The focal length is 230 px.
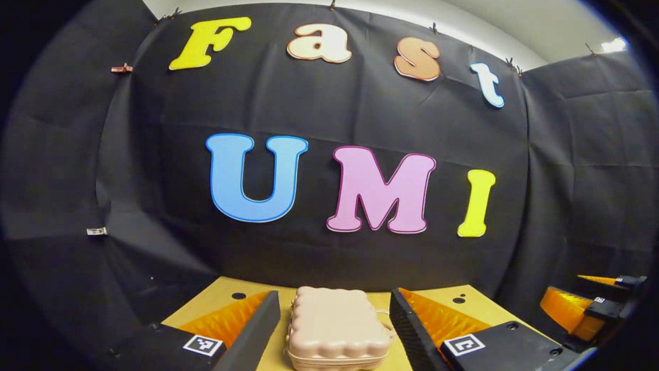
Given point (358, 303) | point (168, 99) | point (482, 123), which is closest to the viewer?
point (358, 303)

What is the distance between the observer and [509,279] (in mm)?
765

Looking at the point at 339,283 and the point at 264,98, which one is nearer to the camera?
the point at 264,98

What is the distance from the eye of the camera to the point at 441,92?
0.758 meters

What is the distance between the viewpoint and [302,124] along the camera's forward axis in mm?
714

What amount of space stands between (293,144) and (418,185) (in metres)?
0.440

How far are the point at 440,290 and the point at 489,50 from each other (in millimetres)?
1516

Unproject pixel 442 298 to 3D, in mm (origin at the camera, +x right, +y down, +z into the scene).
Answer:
(458, 528, 748)

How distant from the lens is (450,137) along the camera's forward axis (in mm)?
755

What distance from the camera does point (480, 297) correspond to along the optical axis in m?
0.710

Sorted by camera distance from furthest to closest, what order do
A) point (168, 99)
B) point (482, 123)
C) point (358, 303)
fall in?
point (482, 123)
point (168, 99)
point (358, 303)

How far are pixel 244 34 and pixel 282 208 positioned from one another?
0.788m

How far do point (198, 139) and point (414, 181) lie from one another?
0.749 metres

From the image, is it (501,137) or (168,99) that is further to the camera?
(501,137)

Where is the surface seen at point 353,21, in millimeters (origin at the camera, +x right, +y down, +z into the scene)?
(88, -788, 727)

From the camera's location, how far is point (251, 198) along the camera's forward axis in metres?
0.704

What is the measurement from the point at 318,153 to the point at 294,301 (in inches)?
19.65

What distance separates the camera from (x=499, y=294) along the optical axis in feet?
2.602

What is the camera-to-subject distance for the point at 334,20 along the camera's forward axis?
0.717 m

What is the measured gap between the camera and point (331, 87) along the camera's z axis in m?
0.718

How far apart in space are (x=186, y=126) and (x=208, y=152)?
0.154 m

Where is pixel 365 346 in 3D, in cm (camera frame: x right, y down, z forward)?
(6.3, 34.5, 32.7)

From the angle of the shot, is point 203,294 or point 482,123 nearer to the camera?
point 203,294
